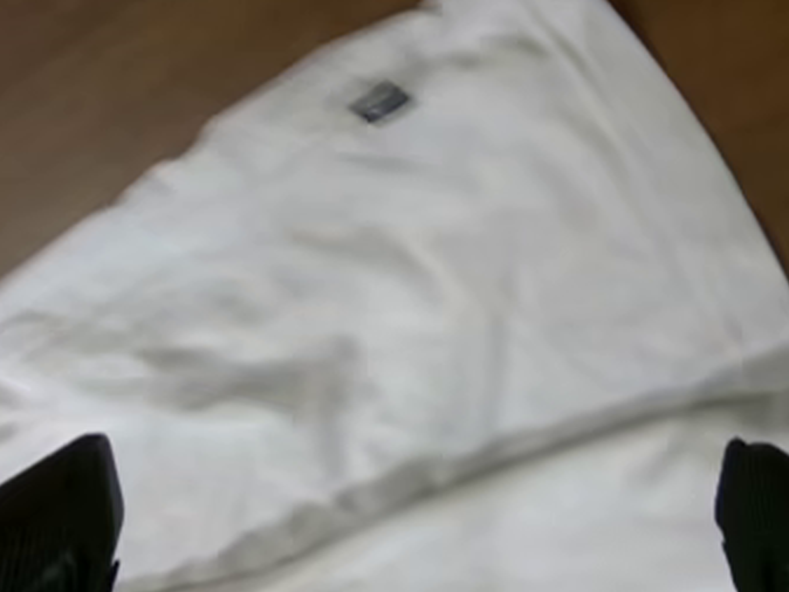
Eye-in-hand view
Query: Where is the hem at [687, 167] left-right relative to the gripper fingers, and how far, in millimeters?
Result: 76 mm to the right
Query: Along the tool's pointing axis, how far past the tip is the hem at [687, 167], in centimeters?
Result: approximately 14.3 cm
